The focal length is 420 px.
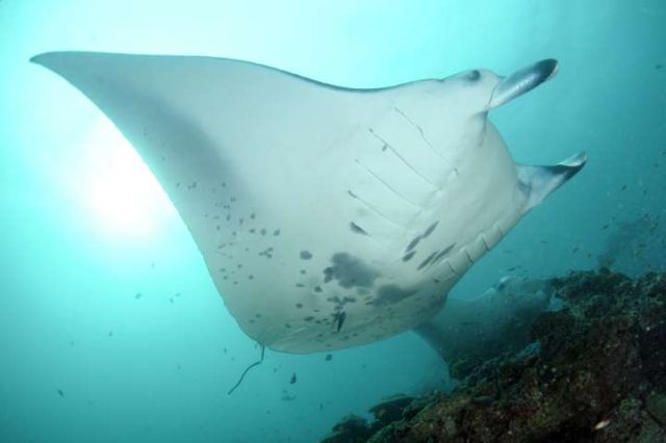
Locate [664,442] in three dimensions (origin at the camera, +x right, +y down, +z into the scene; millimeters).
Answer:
(1764, 1177, 2221)

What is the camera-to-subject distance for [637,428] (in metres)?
2.32

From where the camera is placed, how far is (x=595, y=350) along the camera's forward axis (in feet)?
7.98

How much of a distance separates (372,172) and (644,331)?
2125mm

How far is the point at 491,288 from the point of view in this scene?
24.1 ft

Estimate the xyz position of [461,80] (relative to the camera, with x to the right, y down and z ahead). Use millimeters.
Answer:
(717, -787, 2328)

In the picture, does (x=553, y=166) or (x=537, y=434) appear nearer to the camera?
(x=537, y=434)

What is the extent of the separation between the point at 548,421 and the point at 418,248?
4.39 ft

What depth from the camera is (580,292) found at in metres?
4.10

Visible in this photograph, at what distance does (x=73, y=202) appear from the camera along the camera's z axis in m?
17.3

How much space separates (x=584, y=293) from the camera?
4051 mm

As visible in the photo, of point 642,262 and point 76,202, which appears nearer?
point 76,202

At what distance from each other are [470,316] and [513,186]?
4313mm

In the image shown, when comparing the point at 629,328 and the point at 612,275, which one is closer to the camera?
the point at 629,328

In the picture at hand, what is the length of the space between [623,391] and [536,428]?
1.79 ft

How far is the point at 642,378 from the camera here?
251cm

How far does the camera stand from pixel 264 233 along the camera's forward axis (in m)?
3.05

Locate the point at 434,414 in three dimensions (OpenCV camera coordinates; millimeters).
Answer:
(641, 1220, 2639)

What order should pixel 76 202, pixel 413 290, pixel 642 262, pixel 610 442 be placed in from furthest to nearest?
pixel 642 262 > pixel 76 202 > pixel 413 290 > pixel 610 442

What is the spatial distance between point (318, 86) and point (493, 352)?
4.60 meters

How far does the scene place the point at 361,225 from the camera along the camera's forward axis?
2.91 meters

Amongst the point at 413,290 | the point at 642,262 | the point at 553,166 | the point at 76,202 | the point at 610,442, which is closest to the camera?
the point at 610,442

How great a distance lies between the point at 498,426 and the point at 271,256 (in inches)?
73.9
